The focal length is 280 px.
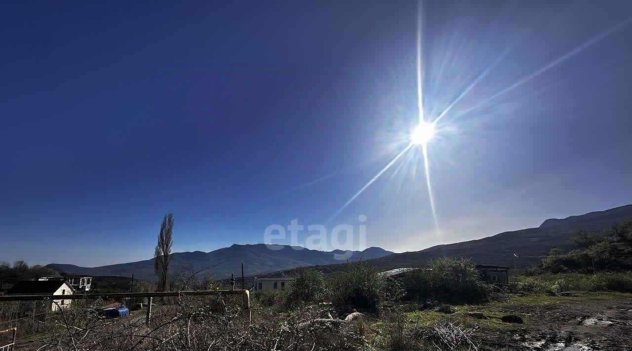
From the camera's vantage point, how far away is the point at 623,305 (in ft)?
40.0

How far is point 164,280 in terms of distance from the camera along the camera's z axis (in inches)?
747

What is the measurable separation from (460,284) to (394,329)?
666 inches

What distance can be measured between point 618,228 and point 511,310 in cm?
4562

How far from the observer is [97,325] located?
2859mm

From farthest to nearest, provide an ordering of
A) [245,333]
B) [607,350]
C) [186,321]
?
[607,350]
[186,321]
[245,333]

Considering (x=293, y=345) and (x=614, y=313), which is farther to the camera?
(x=614, y=313)

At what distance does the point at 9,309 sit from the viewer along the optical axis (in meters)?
12.6

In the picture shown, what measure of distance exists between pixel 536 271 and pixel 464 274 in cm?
2089

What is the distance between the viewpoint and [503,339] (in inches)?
296

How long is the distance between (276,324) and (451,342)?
566 cm

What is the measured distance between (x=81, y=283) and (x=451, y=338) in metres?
46.6

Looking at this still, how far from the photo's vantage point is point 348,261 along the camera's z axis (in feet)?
59.4

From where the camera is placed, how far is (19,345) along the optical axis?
9.42 meters

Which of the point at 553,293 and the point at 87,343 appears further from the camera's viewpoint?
the point at 553,293

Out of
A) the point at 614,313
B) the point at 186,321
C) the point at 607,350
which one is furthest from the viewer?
the point at 614,313

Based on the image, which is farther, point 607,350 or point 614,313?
point 614,313

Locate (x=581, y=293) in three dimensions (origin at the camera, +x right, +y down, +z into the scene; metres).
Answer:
(17.09, 7.57, 17.86)

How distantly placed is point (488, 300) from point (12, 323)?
24470mm

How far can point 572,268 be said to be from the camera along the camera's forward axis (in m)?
30.0

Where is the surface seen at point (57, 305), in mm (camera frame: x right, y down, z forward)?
(-2443, 1227, 2621)

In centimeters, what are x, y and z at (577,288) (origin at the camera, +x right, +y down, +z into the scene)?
(1950, 840, 2069)

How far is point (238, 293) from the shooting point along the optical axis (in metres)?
4.90
